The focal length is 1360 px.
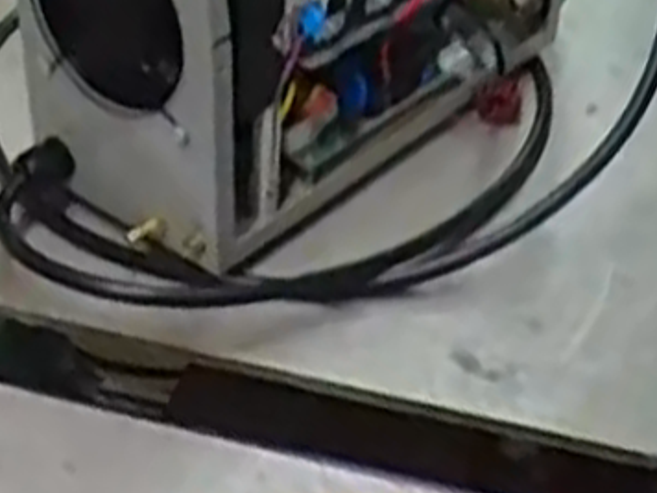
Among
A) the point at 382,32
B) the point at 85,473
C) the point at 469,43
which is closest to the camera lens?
the point at 85,473

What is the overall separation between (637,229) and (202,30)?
0.308 m

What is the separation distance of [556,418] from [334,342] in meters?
0.117

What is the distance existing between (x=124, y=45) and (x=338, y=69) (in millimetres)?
147

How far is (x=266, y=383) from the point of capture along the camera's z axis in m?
0.706

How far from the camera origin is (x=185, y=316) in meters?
0.714

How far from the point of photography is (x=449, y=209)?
0.862 metres

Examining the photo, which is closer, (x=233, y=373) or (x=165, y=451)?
(x=165, y=451)

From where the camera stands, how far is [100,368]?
0.727 meters

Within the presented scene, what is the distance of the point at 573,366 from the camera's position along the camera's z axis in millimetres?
720

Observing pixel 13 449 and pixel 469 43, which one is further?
pixel 469 43

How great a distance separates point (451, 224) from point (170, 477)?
29.5 cm

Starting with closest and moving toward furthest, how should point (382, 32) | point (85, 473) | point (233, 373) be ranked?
1. point (85, 473)
2. point (233, 373)
3. point (382, 32)

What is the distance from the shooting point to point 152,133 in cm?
71.6

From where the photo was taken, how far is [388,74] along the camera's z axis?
83.1cm

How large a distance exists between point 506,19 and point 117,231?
13.01 inches

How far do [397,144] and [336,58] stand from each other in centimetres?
8.4

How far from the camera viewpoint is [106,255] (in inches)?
30.09

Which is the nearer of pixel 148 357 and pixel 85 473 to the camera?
pixel 85 473

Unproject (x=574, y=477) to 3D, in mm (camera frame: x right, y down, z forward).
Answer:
(121, 114, 685)

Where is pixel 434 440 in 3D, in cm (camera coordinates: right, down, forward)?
(5.4, 9.8, 69.9)

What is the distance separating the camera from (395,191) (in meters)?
0.849

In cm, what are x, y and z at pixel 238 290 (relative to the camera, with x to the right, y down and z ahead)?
(-4.8, 2.4, 72.6)
